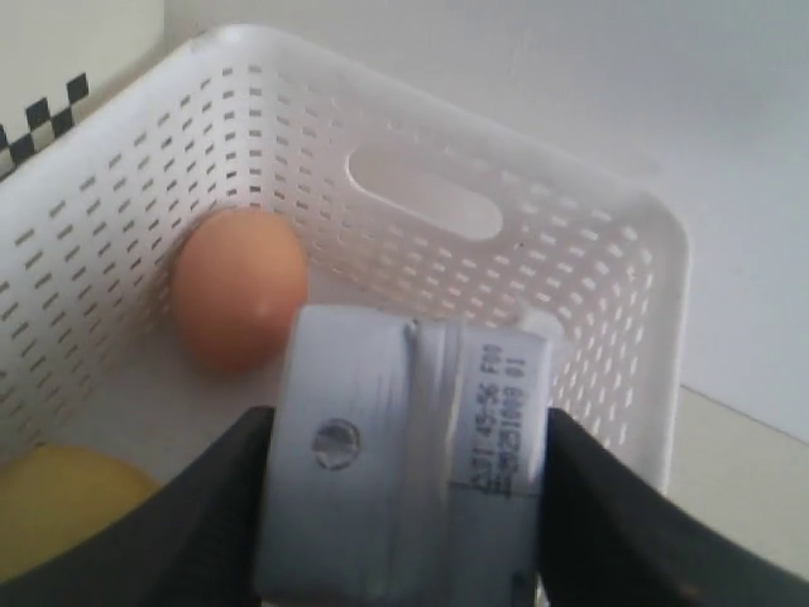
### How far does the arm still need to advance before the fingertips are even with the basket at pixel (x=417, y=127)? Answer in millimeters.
85 millimeters.

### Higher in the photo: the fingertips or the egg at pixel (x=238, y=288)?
The egg at pixel (x=238, y=288).

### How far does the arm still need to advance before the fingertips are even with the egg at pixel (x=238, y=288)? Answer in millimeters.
77 millimeters.

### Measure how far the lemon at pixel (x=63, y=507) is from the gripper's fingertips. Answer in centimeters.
7.3 centimeters.

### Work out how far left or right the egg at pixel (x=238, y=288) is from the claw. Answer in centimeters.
Left by 5.1 centimeters.

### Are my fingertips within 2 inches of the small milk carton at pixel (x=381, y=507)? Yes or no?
Yes.

